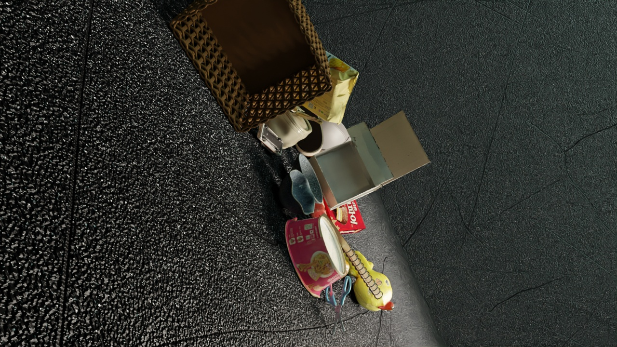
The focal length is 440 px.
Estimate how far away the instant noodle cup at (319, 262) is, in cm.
97.7
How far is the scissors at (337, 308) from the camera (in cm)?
96.2
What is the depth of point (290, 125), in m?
1.143
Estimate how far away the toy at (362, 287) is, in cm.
130.0
